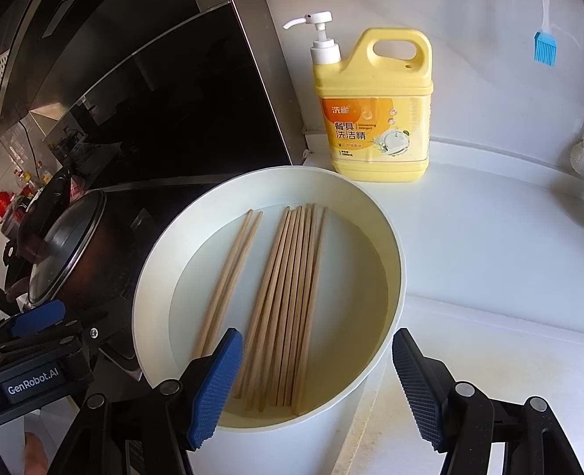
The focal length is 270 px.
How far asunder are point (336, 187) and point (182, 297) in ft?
0.747

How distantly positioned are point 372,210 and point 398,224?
80 millimetres

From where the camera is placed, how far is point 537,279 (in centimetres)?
21.8

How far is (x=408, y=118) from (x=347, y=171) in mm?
121

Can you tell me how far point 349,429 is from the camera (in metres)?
0.191

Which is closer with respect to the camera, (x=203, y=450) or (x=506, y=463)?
(x=506, y=463)

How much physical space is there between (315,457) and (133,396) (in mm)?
260

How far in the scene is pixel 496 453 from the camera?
0.128 metres

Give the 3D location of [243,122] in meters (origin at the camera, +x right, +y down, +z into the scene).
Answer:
(-0.073, -0.170, 0.371)

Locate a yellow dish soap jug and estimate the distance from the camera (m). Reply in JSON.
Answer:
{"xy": [378, 111], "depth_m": 0.279}

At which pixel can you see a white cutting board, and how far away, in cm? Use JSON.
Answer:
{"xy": [515, 390], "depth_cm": 15.7}

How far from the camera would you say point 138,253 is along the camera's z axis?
336 mm

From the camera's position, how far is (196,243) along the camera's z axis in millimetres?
355

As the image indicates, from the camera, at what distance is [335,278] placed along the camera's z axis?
0.902ft

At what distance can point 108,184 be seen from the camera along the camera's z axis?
0.674 metres

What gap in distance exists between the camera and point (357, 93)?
267mm

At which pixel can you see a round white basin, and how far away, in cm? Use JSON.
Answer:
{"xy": [398, 253], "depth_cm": 21.3}

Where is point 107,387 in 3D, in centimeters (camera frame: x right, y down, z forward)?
(-29.7, 21.6, 30.2)

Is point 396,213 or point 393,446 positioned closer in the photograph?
point 393,446

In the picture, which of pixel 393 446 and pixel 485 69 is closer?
pixel 393 446
